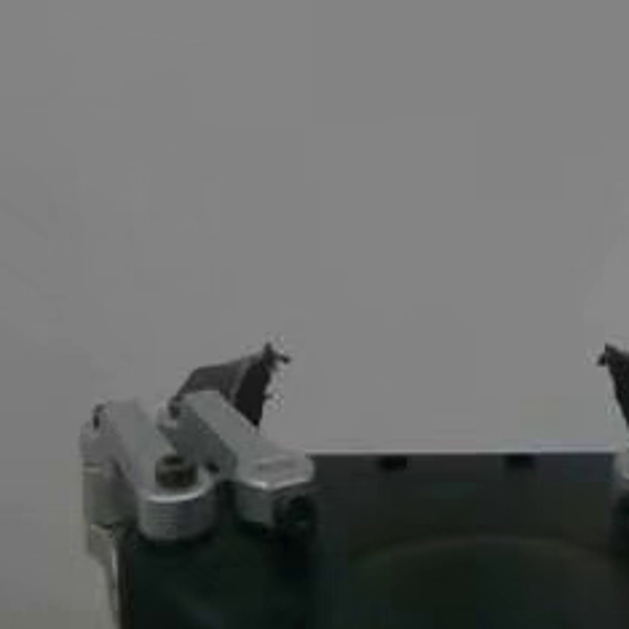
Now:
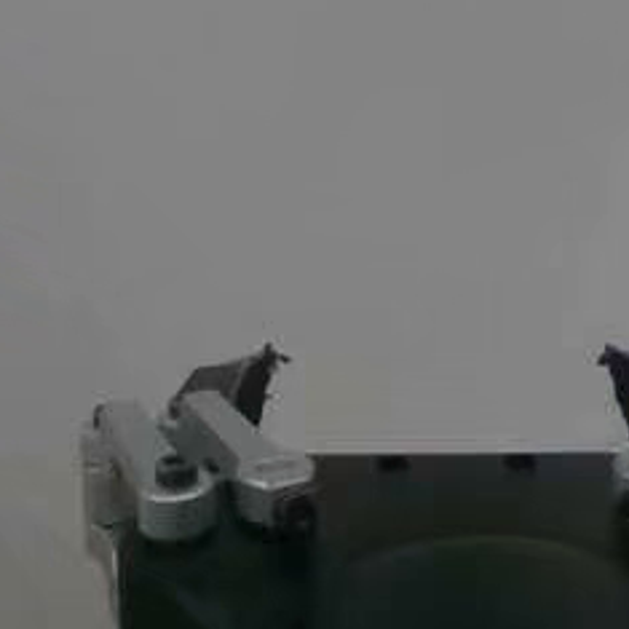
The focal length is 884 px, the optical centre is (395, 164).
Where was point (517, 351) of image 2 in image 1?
[497, 399]
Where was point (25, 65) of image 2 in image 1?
[0, 119]
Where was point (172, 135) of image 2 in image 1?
[149, 187]
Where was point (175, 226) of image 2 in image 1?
[152, 278]
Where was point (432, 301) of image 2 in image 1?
[411, 350]
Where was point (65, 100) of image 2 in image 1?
[41, 153]
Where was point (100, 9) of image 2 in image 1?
[76, 62]
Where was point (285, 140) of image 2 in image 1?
[262, 191]
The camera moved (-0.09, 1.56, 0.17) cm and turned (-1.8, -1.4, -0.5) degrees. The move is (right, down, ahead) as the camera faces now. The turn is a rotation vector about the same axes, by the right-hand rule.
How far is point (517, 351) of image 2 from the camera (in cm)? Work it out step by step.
Same point in image 1: (497, 399)
Lens distortion: small
Corrected for the turn = (497, 399) rotated by (1.8, 1.4, 0.5) degrees = (516, 371)
Disparity in y = 371 - 351 = 20 px
Pixels from centre = 371 - 164 = 207 px
Depth = (focal length * move down - pixels from centre * move ahead) / disparity = (884 * 1.56 - 207 * 0.17) / 20 = (1379.04 - 35.19) / 20 = 1343.85 / 20 = 67.2 cm
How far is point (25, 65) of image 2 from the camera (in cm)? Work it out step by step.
Same point in image 1: (0, 119)
Lens distortion: small
Corrected for the turn = (0, 119) rotated by (1.8, 1.4, 0.5) degrees = (25, 88)
Disparity in y = 88 - 65 = 23 px
Pixels from centre = 88 - 164 = -76 px
Depth = (focal length * move down - pixels from centre * move ahead) / disparity = (884 * 1.56 - (-76) * 0.17) / 23 = (1379.04 - (-12.92)) / 23 = 1391.96 / 23 = 60.5 cm
